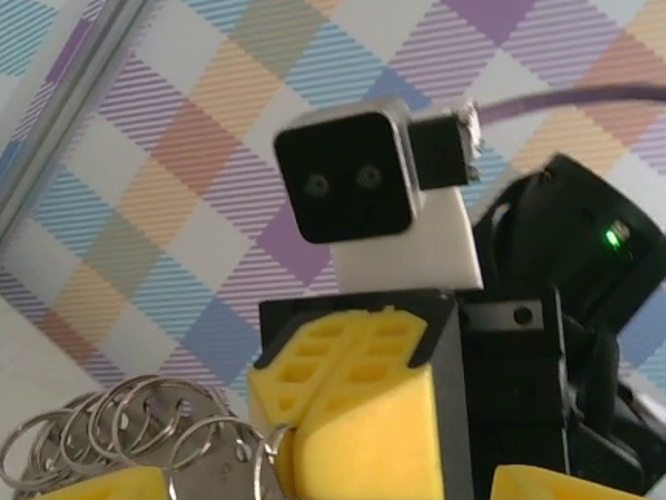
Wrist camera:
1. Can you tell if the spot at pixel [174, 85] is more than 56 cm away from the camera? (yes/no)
yes
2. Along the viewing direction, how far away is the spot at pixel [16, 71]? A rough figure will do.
67 cm
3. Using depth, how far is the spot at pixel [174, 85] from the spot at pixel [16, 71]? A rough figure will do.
18 cm
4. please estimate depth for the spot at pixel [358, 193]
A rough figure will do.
20 cm
